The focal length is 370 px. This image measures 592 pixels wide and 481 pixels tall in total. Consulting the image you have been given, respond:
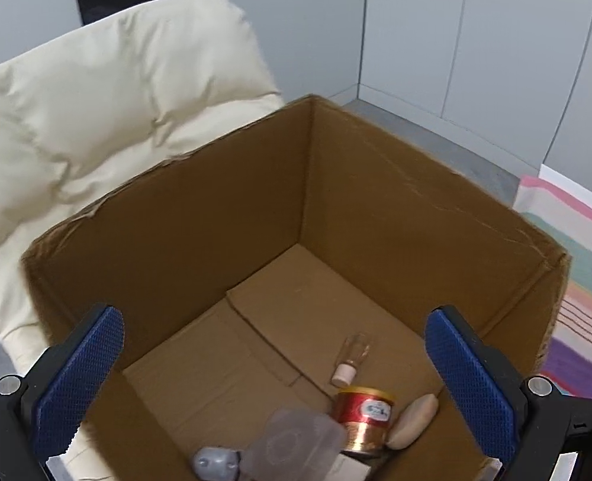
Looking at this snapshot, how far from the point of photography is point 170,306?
0.354 metres

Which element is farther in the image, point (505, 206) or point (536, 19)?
point (536, 19)

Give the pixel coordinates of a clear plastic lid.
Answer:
[293,449]

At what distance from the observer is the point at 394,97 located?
4.818 ft

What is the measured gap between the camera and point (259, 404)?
0.348 metres

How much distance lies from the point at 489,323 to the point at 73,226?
36.9 centimetres

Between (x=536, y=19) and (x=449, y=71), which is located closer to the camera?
(x=536, y=19)

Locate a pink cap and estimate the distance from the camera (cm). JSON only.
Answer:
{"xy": [343, 375], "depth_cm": 35.2}

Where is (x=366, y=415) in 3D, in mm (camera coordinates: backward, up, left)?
(-293, -156, -63)

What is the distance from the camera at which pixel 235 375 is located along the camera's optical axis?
36.7 centimetres

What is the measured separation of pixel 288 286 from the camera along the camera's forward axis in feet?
1.445

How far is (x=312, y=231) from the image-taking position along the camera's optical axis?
0.456 metres

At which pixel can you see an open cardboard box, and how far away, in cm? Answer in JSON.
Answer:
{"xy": [169, 219], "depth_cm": 28.3}

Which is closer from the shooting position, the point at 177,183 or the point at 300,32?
the point at 177,183

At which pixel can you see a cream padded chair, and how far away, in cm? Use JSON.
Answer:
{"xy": [68, 136], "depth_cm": 34.4}

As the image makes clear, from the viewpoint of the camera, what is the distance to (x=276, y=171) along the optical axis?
1.165 feet

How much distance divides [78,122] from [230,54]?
21.7cm

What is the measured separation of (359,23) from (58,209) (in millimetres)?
1410

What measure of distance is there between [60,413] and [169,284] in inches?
10.79

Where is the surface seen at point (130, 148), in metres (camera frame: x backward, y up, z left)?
(-0.424, 0.116, 0.213)

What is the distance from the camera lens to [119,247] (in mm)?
256
